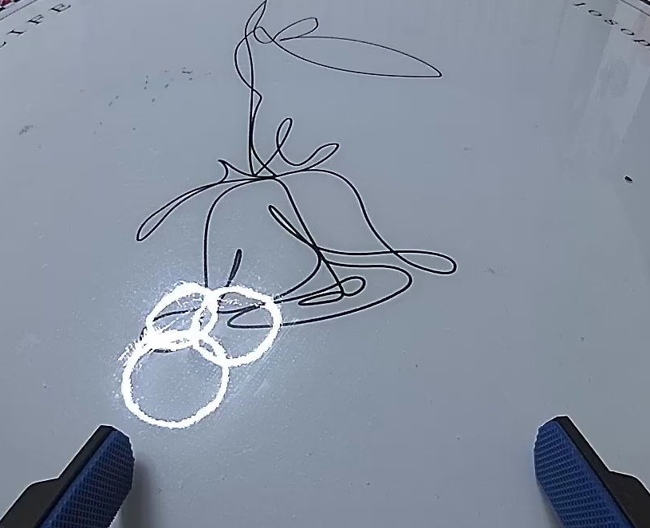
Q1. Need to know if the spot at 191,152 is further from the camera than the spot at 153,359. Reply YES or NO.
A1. YES

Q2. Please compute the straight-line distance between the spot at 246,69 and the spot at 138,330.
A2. approximately 148 mm

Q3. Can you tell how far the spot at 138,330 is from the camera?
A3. approximately 134 mm

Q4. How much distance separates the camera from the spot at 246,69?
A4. approximately 226 mm

